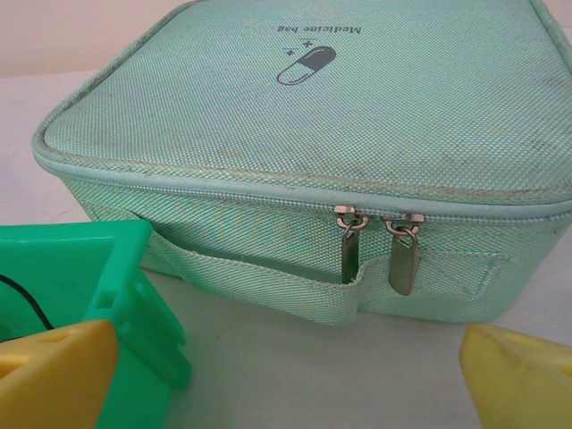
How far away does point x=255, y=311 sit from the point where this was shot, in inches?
About 7.4 inches from the camera.

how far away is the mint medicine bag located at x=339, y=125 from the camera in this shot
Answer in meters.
The mint medicine bag located at x=339, y=125 sits about 0.147 meters away.

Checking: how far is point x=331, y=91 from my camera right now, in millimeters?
I'd say 168 millimeters.

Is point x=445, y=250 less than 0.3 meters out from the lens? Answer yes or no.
Yes

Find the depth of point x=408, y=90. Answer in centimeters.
Its depth is about 15.8 centimeters.

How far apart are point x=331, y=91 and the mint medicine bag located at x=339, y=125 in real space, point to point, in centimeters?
The distance is about 3.0 centimeters.

